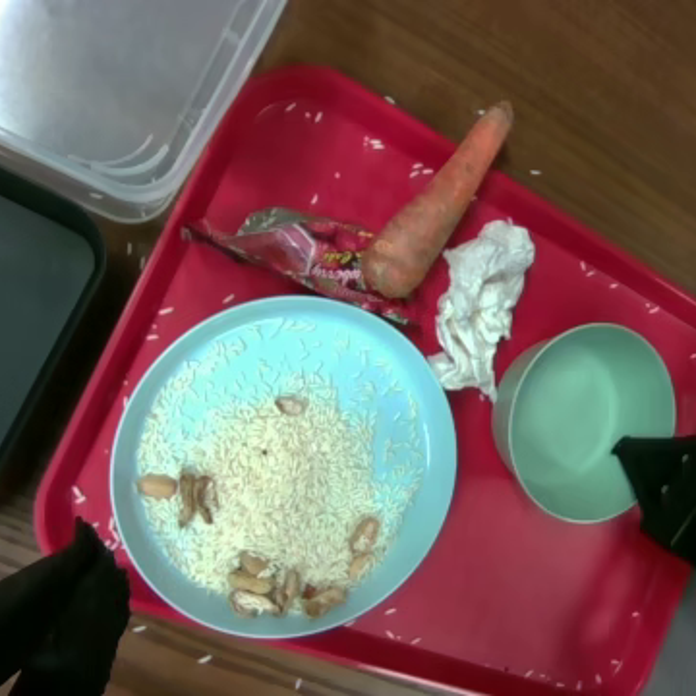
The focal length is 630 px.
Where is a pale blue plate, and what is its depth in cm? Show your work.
Pixel: (310, 331)
Endpoints: (111, 466), (455, 466)
Size in pixels = 455 - 111 = 344 px
Real size ≈ 18.4 cm
Depth = focal length × real size / size in pixels = 630 × 18.4 / 344 = 33.7 cm
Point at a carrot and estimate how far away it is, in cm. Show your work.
Pixel: (408, 244)
Endpoints: (375, 291), (511, 110)
Size in pixels = √((511 - 375)² + (291 - 110)²) = 226 px
Real size ≈ 13.1 cm
Depth = focal length × real size / size in pixels = 630 × 13.1 / 226 = 36.5 cm
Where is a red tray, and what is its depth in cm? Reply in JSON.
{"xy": [532, 608], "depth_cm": 41.5}
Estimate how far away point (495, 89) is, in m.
0.392
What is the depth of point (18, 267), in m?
0.302
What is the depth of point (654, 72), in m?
0.435
